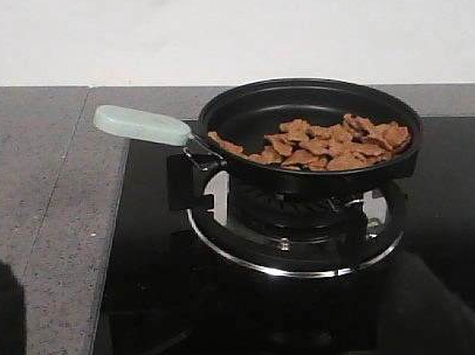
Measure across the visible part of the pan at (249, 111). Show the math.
Real size ≈ 19.9 cm
Opposite edges: (132, 138), (421, 138)
Apparent size = 421 - 132 = 289 px
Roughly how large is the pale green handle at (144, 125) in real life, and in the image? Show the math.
Real size ≈ 6.5 cm
Opposite edges: (93, 116), (191, 134)
Apparent size = √((191 - 93)² + (134 - 116)²) = 100 px
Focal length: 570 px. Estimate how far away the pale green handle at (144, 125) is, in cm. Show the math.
Depth = focal length · real size / apparent size = 570 · 6.5 / 100 = 37.0 cm
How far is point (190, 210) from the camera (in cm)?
46.4
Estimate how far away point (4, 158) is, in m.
0.56
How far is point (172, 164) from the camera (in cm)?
42.9
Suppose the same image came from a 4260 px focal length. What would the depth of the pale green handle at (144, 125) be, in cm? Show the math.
Depth = focal length · real size / apparent size = 4260 · 6.5 / 100 = 276.9 cm
